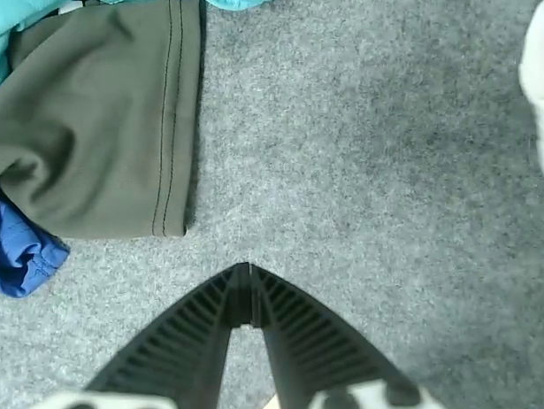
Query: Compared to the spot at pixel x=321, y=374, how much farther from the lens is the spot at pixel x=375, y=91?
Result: Subtracting the depth of the spot at pixel x=321, y=374 from that of the spot at pixel x=375, y=91 gives 0.144 metres.
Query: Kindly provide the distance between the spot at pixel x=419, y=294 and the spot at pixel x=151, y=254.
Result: A straight line from the spot at pixel x=419, y=294 to the spot at pixel x=151, y=254 would be 0.167 metres long.
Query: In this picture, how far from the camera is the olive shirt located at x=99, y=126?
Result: The olive shirt located at x=99, y=126 lies at roughly 0.245 metres from the camera.
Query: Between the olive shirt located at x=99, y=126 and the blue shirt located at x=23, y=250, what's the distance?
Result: The olive shirt located at x=99, y=126 and the blue shirt located at x=23, y=250 are 0.092 metres apart.
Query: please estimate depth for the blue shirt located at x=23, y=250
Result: The z-distance from the camera to the blue shirt located at x=23, y=250 is 0.252 metres.
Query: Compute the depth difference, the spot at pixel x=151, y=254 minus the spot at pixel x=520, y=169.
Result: Compared with the spot at pixel x=520, y=169, the spot at pixel x=151, y=254 is farther from the lens by 0.038 metres.
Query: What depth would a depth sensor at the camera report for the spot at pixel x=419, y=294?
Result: From the lens, the spot at pixel x=419, y=294 is about 0.233 metres away.
